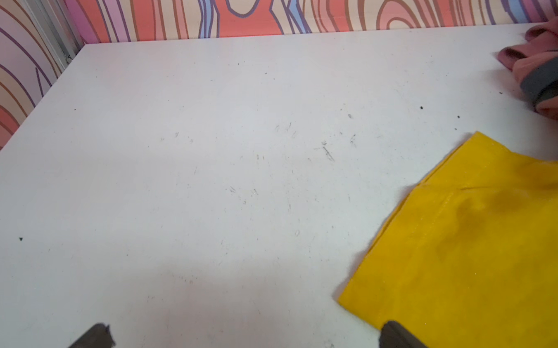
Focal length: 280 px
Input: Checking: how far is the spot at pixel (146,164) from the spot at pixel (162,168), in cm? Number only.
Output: 1.6
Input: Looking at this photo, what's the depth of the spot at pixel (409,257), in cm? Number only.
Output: 18.2
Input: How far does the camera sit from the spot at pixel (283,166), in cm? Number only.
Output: 23.2
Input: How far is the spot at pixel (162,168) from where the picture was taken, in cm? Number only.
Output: 22.8
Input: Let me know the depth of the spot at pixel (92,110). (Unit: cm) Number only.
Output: 27.5
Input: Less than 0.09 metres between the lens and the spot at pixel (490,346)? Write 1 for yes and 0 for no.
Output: 0
